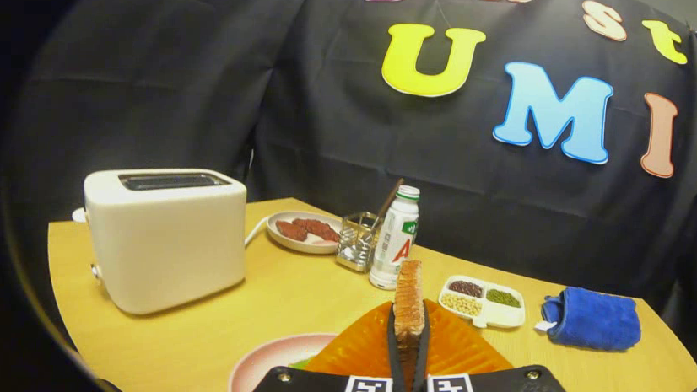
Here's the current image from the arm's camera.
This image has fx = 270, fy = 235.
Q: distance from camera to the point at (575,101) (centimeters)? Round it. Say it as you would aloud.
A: forty-nine centimetres
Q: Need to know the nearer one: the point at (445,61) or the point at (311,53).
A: the point at (445,61)
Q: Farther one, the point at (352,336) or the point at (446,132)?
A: the point at (446,132)
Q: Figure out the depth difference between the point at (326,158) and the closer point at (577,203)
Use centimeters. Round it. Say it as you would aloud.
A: thirty-two centimetres
